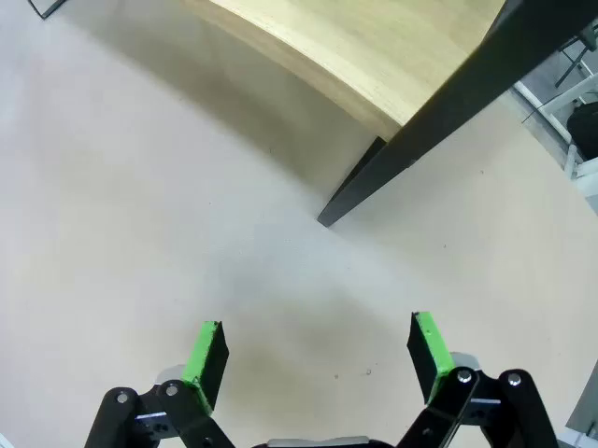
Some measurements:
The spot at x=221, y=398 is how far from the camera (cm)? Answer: 23.2
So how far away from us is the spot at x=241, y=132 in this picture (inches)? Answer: 10.4
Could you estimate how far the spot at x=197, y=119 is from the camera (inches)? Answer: 10.3
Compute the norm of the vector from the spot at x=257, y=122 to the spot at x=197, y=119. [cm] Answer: 5.0
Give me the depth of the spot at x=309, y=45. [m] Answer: 0.104
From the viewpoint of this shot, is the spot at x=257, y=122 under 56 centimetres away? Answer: yes
